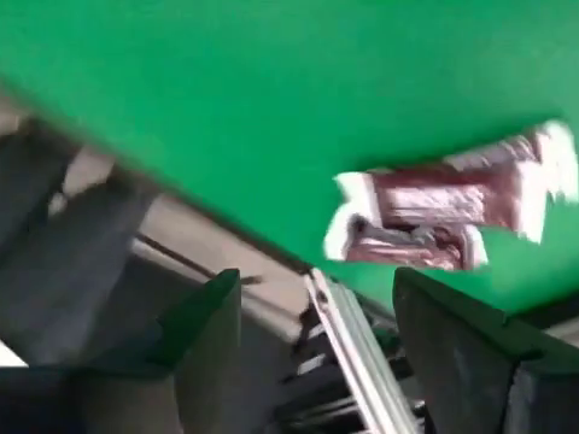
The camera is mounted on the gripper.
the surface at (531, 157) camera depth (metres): 0.15
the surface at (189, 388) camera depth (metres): 0.06
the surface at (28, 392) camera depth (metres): 0.03
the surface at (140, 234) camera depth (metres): 0.29
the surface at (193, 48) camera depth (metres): 0.17
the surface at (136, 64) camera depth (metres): 0.19
